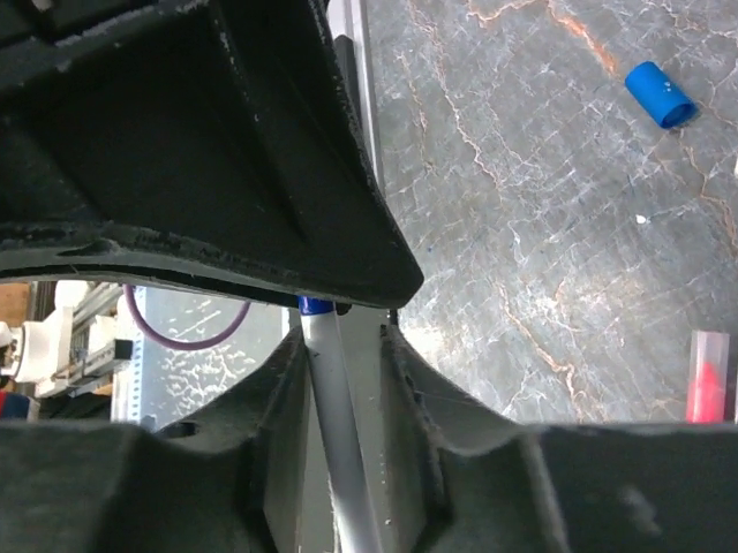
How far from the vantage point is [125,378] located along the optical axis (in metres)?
0.700

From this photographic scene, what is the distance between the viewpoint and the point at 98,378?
789 mm

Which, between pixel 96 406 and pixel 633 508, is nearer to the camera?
pixel 633 508

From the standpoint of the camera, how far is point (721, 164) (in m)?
0.219

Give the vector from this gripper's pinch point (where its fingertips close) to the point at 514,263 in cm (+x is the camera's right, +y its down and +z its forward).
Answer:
(8.9, -2.5, 13.5)

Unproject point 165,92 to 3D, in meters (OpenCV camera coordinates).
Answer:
(-0.037, -0.033, 0.088)

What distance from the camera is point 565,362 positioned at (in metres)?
0.255

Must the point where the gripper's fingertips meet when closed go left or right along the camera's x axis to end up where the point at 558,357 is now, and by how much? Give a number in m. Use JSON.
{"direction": "right", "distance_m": 0.104}

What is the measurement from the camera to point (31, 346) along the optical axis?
85.2 cm

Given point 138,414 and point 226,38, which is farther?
point 138,414

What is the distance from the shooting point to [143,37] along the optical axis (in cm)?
7.3

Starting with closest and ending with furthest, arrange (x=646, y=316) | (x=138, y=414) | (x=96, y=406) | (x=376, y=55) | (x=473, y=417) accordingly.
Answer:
(x=473, y=417) < (x=646, y=316) < (x=376, y=55) < (x=138, y=414) < (x=96, y=406)

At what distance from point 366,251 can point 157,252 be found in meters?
0.051

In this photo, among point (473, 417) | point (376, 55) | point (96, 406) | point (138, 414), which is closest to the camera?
point (473, 417)

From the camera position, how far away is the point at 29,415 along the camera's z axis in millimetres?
913

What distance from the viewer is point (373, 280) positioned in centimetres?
11.9

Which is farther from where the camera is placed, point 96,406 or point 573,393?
point 96,406

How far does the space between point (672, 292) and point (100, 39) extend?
0.236m

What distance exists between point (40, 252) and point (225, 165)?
38 mm

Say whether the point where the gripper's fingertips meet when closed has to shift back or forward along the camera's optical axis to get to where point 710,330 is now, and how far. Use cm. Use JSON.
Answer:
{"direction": "forward", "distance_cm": 6.3}

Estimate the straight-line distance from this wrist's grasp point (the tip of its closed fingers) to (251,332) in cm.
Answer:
33.9

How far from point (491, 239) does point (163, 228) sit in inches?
9.39

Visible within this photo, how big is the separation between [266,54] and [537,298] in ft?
0.687

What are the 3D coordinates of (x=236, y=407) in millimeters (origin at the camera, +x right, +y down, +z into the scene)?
(-23, 22, 84)

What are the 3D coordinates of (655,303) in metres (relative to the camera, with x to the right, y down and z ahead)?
(0.129, 0.012, 0.229)

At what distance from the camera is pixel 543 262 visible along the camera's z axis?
10.67 inches

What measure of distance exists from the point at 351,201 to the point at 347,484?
0.070 m
